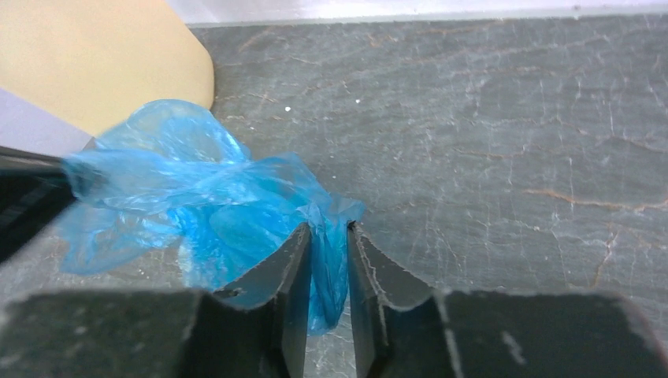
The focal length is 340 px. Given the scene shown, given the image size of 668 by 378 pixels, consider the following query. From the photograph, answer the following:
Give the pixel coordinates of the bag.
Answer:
(197, 190)

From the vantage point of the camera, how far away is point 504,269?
23.7cm

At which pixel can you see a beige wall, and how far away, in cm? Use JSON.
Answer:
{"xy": [102, 55], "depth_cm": 39.1}

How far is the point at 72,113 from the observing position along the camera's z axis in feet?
1.436

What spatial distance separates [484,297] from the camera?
3.3cm

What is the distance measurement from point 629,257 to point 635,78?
144mm

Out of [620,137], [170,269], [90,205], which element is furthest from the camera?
[170,269]

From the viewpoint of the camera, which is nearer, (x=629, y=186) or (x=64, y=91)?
(x=629, y=186)

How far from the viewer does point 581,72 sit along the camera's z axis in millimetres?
279

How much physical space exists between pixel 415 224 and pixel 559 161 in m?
0.117

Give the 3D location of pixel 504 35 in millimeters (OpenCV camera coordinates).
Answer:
(169, -152, 332)

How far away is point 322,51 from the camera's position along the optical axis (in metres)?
0.455

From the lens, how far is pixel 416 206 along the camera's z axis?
0.289 m

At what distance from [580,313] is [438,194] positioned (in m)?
0.262

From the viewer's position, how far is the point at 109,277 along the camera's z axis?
432 mm

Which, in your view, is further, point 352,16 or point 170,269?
point 352,16

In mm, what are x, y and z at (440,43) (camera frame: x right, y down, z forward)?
(117, -158, 365)

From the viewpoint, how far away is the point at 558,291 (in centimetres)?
21.7

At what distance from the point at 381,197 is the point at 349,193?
0.034 metres
